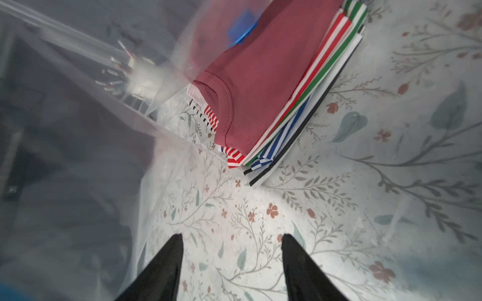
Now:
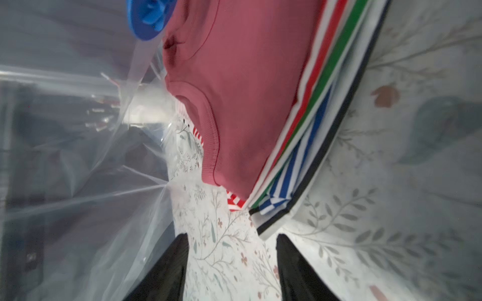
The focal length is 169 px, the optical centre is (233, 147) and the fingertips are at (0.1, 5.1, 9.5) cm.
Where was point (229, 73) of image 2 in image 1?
[248, 74]
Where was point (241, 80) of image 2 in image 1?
[257, 81]
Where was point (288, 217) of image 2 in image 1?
[268, 175]
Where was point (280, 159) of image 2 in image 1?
[273, 132]
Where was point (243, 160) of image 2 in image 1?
[250, 128]
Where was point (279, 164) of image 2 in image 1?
[272, 135]
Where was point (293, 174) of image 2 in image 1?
[278, 144]
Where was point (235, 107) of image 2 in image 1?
[249, 96]
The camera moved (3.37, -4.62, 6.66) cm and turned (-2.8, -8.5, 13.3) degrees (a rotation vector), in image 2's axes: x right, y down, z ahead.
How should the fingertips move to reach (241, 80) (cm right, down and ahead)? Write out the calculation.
Match in image 1: (257, 81)
Lens distortion: small
With the camera's turn undone = (257, 81) rotated by (2.8, 8.5, -13.3) degrees = (266, 63)
Disparity in x = 266 - 241 = 25 px
Pixels from centre = 266 - 233 = 33 px
Depth = (focal length * move right - pixels from centre * move ahead) / disparity = (169 * 3.37 - 33 * 6.66) / 25 = (569.53 - 219.78) / 25 = 349.75 / 25 = 14.0 cm
Right of the camera ≈ 0.7 cm
Down from the camera ≈ -5.2 cm
From the fingertips = (right, down, depth) - fingertips = (0.7, -5.2, 14.0) - (0.1, 5.1, 9.5) = (0.6, -10.3, 4.5) cm
Is that point where the fingertips would close? no
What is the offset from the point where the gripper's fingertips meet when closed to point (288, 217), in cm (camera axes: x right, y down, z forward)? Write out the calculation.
Match in image 1: (268, 175)
Lens distortion: small
With the camera's turn undone = (268, 175) rotated by (2.8, 8.5, -13.3) degrees = (300, 156)
Disparity in y = 156 - 217 = -61 px
Pixels from centre = 156 - 147 = 9 px
Depth = (focal length * move down - pixels from centre * move ahead) / disparity = (169 * (-4.62) - 9 * 6.66) / (-61) = (-780.78 - 59.94) / (-61) = -840.72 / (-61) = 13.8 cm
Right of the camera ≈ 4.5 cm
Down from the camera ≈ 5.3 cm
From the fingertips = (right, down, depth) - fingertips = (4.5, 5.3, 13.8) - (0.1, 5.1, 9.5) = (4.4, 0.2, 4.3) cm
Is that point where the fingertips would close? no
